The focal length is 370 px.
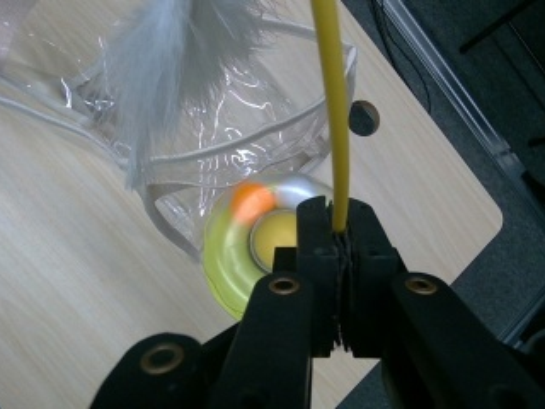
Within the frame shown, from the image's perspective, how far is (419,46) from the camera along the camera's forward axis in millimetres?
1207

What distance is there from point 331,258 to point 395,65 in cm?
126.2

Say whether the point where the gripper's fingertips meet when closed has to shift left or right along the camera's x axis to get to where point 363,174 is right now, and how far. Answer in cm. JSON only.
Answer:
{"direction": "right", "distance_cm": 10.3}

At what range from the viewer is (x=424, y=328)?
2.34 inches

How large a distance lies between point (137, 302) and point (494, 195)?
3.979 feet

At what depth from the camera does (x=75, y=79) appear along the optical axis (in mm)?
427

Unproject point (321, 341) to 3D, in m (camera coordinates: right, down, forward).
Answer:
(0.011, 0.032, 0.085)

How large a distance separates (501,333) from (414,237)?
974 mm

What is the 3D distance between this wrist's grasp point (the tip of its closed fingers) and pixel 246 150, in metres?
0.351

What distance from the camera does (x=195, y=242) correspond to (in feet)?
1.418

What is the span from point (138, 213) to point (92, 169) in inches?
2.74

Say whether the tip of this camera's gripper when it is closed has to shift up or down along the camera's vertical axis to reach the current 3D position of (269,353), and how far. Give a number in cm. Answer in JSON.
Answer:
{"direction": "down", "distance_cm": 1.6}

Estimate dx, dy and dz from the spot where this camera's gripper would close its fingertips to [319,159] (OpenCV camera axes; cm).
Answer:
(4.3, -6.4, 35.5)

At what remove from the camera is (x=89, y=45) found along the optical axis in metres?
0.433

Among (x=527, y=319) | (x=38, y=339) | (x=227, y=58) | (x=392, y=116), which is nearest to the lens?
(x=38, y=339)

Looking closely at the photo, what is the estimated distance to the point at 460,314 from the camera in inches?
2.45

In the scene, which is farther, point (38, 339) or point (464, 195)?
point (464, 195)

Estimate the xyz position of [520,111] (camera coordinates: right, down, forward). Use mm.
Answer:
(885, -332, 1253)

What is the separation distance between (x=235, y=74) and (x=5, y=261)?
12.78 inches

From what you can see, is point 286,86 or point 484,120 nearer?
point 286,86

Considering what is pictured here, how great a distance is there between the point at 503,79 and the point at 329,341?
149.7cm

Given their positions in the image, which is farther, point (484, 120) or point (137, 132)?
point (484, 120)

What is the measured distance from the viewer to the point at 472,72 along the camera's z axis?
1234 mm

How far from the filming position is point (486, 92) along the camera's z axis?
1.237 meters

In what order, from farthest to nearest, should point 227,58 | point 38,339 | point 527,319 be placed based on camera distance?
point 527,319 > point 227,58 > point 38,339

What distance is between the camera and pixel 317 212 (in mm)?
115

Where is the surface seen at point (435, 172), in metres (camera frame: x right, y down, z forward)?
(0.225, -0.044, 0.496)
